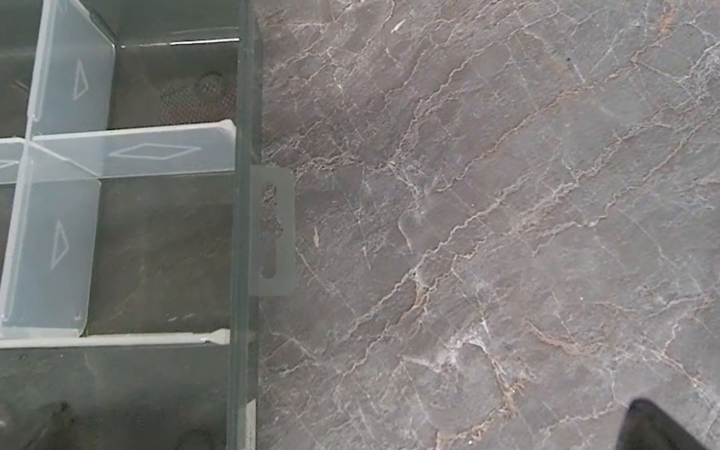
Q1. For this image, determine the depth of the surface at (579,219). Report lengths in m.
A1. 0.238

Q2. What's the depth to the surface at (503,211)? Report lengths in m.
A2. 0.240

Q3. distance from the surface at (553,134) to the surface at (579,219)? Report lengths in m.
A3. 0.036

